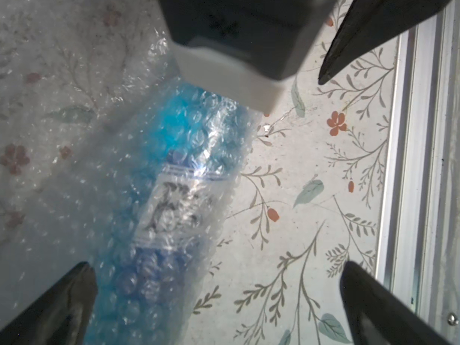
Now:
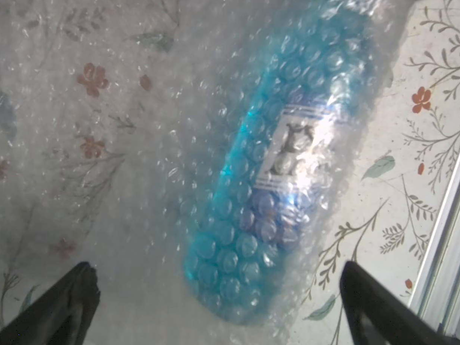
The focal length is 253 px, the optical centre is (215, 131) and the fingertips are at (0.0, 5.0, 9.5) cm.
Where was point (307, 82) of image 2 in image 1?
[186, 143]
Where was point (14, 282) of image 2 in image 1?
out of view
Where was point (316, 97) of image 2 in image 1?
[191, 156]
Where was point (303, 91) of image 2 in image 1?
[183, 151]
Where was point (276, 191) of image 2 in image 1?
[159, 249]
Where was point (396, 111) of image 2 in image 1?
[314, 137]
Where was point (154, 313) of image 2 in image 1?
out of view
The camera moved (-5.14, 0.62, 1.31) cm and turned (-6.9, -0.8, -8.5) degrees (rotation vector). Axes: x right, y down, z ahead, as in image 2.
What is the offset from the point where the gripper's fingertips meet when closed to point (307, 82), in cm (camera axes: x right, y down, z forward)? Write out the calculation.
In image 1: (186, 143)
Lens distortion: small
Corrected for the turn = (186, 143) rotated by (6.9, 0.8, 8.5) degrees = (190, 108)
Shift in x = 190 - 307 = -117 px
Pixels from centre = 190 - 215 = -25 px
Depth = (focal length * move right - pixels from centre * move ahead) / shift = (253 * (-5.14) - (-25) * 1.31) / (-117) = (-1300.42 - (-32.75)) / (-117) = -1267.67 / (-117) = 10.8 cm
Right of the camera = (x - centre x) * depth / focal length = (307 - 215) * 10.8 / 253 = 3.9 cm
Down from the camera = (y - centre y) * depth / focal length = (82 - 131) * 10.8 / 253 = -2.1 cm
From the fingertips = (right, down, depth) - fingertips = (3.9, -2.1, 10.8) - (0.0, 5.0, 9.5) = (3.9, -7.1, 1.3) cm
Is that point where the fingertips would close? no
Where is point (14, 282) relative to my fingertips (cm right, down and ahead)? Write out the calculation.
In image 1: out of view, so can't triangulate
Depth by eye ~ 14.4 cm
Right of the camera ~ -11.5 cm
Down from the camera ~ 8.1 cm
From the fingertips = (right, down, depth) - fingertips = (-11.5, 8.1, 14.4) - (0.0, 5.0, 9.5) = (-11.5, 3.1, 4.9) cm
Is that point where the fingertips would close? no
